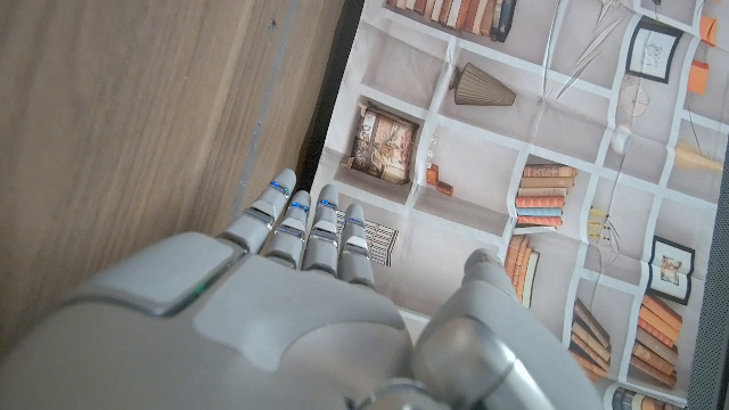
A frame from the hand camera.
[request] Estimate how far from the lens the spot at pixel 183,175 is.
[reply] About 7.0 inches.
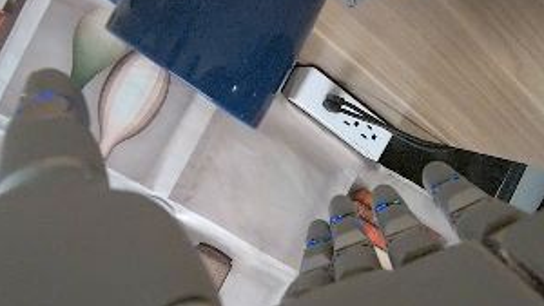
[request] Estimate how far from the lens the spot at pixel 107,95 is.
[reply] About 17.2 inches.
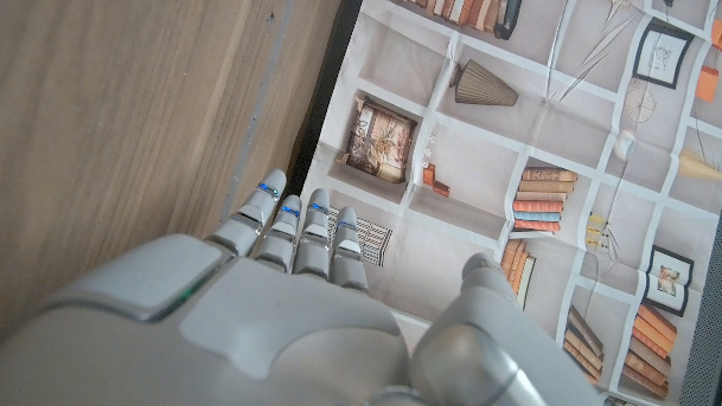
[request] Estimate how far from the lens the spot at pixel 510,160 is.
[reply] About 20.8 inches.
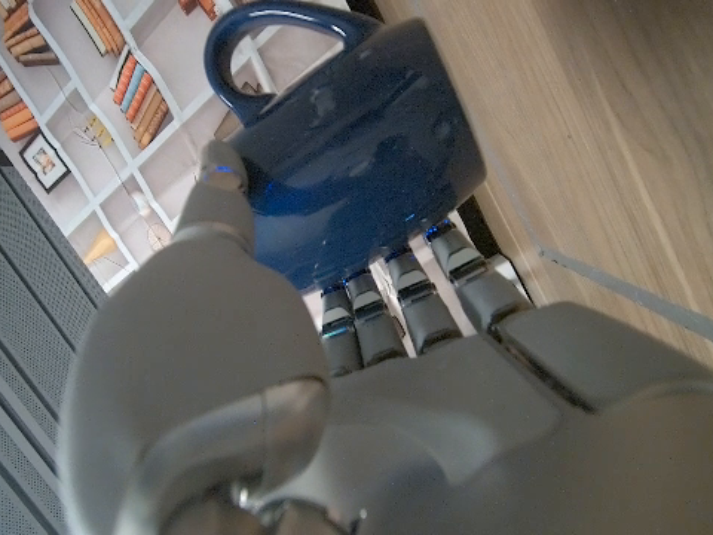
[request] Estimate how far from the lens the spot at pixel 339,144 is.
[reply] About 4.3 inches.
